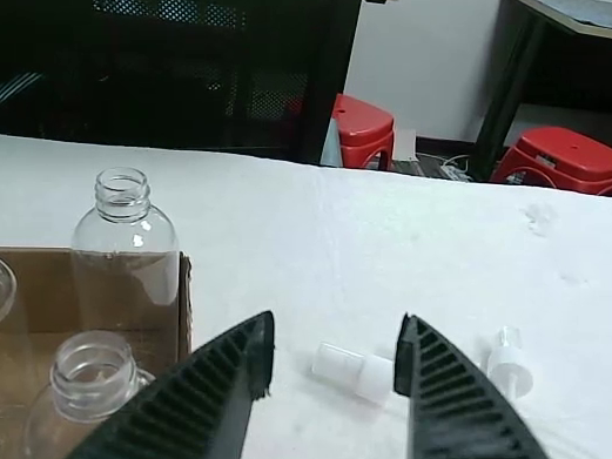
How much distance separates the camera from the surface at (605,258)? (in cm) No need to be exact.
About 48 centimeters from the camera.

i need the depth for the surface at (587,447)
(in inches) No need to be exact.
Approximately 12 inches.

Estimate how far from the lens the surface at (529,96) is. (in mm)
Around 2013 millimeters.

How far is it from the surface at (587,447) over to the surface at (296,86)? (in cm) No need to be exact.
50 centimeters or so.

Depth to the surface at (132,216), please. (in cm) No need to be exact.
Estimated at 23 centimeters.

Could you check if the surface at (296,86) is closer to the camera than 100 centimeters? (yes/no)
yes

